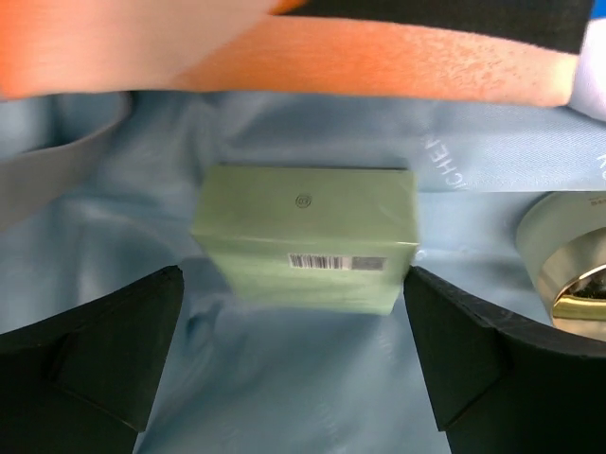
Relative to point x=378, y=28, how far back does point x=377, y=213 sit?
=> 59 mm
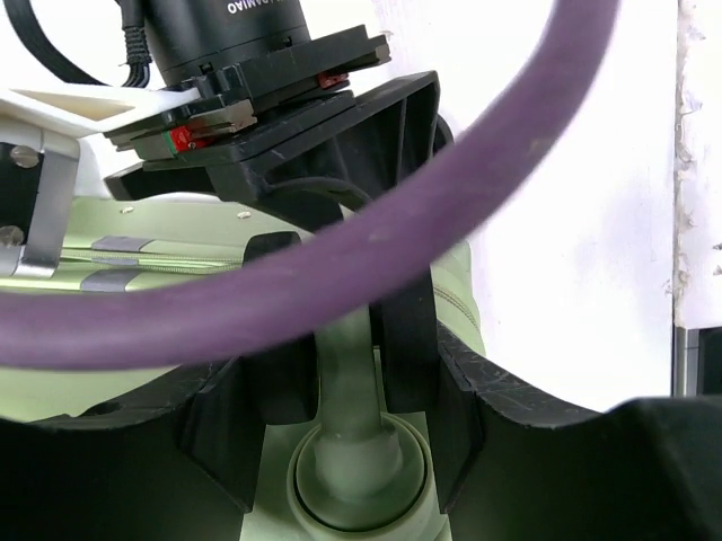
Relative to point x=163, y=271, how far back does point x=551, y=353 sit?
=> 132 mm
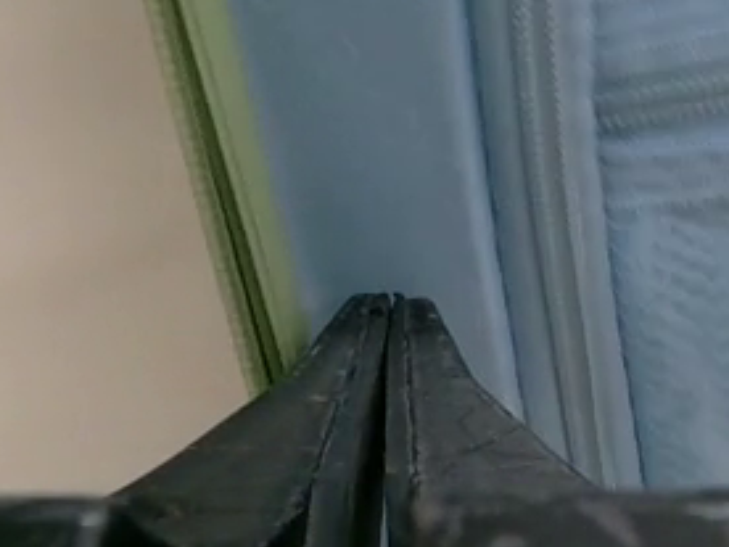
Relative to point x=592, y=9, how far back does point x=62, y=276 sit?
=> 98 mm
